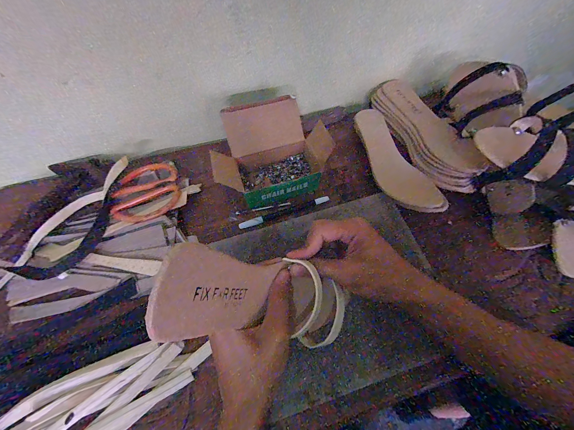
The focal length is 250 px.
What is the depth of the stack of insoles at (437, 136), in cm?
41.7
